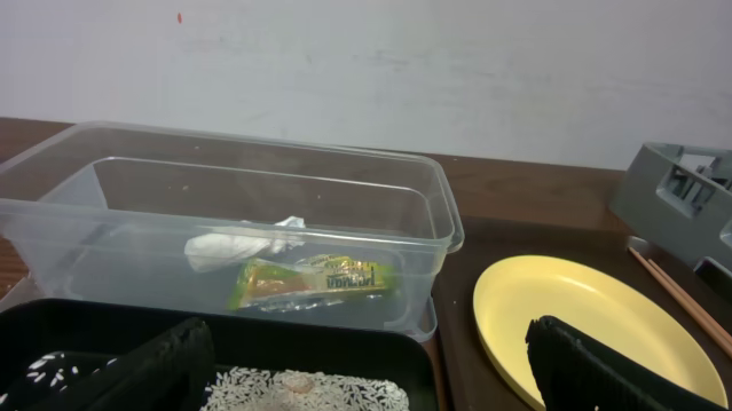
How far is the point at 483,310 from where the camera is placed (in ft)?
1.04

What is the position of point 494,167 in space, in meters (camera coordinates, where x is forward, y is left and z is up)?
(0.604, -0.209, 0.062)

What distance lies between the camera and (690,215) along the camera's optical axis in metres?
0.41

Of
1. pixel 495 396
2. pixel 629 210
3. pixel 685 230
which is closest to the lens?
pixel 495 396

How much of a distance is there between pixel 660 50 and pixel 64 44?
862 mm

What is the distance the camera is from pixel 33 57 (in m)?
0.51

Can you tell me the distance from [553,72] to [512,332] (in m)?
0.44

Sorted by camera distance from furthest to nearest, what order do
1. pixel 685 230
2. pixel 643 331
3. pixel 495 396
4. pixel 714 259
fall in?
pixel 685 230, pixel 714 259, pixel 643 331, pixel 495 396

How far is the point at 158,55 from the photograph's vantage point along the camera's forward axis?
0.52 m

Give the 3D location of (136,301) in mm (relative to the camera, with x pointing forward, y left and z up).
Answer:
(284, 175, -74)

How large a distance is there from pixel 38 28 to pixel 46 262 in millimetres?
427

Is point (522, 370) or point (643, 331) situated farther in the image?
point (643, 331)

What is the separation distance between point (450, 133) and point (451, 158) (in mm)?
41

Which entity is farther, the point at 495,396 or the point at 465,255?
the point at 465,255

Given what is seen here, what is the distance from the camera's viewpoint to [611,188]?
1.941 feet

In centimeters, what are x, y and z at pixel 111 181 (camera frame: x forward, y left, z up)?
(34.4, 23.5, 2.2)

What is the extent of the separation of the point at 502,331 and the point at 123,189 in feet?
1.21

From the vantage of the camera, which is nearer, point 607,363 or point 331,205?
point 607,363

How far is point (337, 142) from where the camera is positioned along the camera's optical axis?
602mm

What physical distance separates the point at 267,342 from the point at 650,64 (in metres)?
0.68

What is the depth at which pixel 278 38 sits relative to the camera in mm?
519

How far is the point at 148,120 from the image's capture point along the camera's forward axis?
0.56 m

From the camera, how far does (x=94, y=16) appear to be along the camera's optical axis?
0.49 meters
